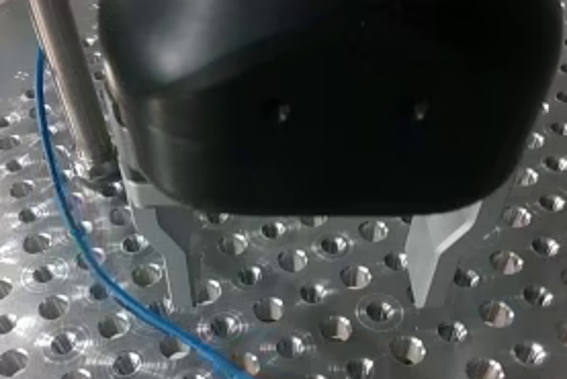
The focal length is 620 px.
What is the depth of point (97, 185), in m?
0.218
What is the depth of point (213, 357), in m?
0.171
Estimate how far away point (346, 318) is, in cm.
17.6
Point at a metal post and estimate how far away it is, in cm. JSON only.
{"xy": [56, 29], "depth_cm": 18.1}
